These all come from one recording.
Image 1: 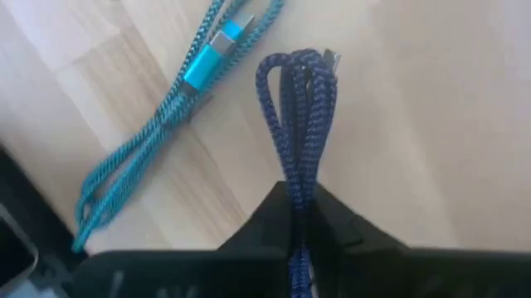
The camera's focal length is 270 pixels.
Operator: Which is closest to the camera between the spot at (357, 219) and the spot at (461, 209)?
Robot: the spot at (357, 219)
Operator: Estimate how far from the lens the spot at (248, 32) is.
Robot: 11.8 centimetres
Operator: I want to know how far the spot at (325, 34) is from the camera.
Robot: 12.0 centimetres
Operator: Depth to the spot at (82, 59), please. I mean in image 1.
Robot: 12.4 centimetres
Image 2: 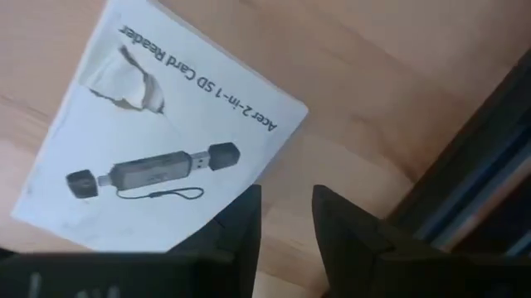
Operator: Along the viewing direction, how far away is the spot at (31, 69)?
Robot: 11.3 centimetres
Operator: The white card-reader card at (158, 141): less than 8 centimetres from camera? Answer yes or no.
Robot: no
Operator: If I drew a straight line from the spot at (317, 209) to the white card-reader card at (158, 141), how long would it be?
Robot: 7.9 centimetres
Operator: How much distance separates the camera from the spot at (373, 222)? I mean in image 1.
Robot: 14.4 centimetres
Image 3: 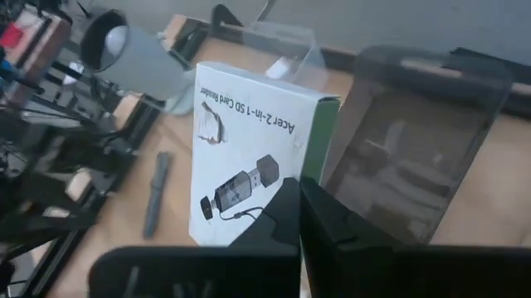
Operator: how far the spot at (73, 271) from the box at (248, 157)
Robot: 64.0 centimetres
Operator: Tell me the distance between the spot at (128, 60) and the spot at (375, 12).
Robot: 39.2 centimetres
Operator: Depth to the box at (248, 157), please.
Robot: 12.5 centimetres
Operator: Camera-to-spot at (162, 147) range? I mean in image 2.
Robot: 12.9 centimetres
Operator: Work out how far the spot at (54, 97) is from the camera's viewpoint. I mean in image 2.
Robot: 11.8 centimetres
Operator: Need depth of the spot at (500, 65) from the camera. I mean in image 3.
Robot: 22.5 centimetres
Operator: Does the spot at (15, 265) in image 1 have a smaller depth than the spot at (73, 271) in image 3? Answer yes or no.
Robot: yes
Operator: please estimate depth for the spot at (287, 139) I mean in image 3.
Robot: 10.7 centimetres
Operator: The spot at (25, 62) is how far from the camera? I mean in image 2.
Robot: 11.1 centimetres
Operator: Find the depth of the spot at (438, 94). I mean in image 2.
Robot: 12.2 centimetres
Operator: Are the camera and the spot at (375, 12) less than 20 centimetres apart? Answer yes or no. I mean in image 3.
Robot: no
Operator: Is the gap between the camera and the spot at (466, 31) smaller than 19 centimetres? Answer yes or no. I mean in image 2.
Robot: yes
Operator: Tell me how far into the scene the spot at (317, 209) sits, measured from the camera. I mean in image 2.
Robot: 9.8 centimetres
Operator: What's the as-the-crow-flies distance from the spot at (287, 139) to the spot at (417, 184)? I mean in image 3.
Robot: 24.6 centimetres
